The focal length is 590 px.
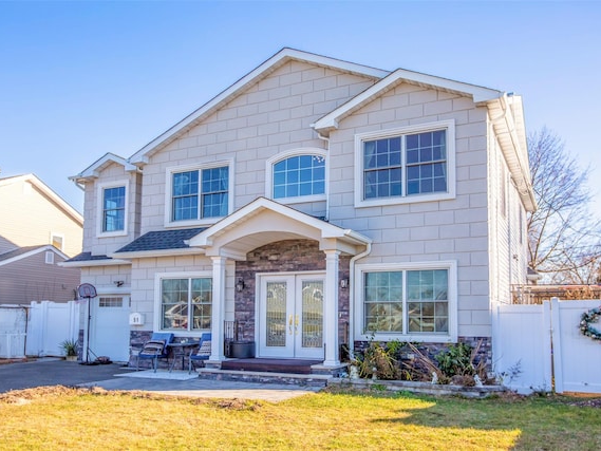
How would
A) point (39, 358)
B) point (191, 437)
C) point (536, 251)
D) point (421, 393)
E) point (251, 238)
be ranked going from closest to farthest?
point (191, 437) → point (421, 393) → point (251, 238) → point (39, 358) → point (536, 251)

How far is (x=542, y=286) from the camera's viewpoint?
14.5 metres

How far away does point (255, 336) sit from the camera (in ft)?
43.9

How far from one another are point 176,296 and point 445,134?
740 centimetres

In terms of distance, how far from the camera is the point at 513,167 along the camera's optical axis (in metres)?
14.9

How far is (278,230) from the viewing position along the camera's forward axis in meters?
12.1

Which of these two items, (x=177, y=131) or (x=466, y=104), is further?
(x=177, y=131)

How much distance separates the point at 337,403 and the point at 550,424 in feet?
9.96

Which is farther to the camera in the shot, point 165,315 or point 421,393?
point 165,315

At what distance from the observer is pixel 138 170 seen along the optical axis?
16191mm

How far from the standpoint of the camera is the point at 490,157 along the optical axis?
38.0 ft

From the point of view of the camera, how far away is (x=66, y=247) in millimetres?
26509

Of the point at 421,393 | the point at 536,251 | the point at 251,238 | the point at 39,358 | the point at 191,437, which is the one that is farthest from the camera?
the point at 536,251

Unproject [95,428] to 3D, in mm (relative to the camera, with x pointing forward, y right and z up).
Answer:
(7350, -2548, -2521)

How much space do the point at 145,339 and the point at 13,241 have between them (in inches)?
485

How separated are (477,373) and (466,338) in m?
0.72

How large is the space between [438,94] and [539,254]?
19.1 metres

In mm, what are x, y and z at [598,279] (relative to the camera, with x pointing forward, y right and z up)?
(25801, 13008, -2352)

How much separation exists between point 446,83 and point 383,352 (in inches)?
210

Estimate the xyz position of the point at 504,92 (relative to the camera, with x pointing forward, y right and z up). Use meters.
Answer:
(11.08, 3.82, 2.50)

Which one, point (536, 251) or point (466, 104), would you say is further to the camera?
point (536, 251)

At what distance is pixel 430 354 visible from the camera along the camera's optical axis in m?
11.2

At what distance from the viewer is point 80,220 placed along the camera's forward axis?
90.1ft
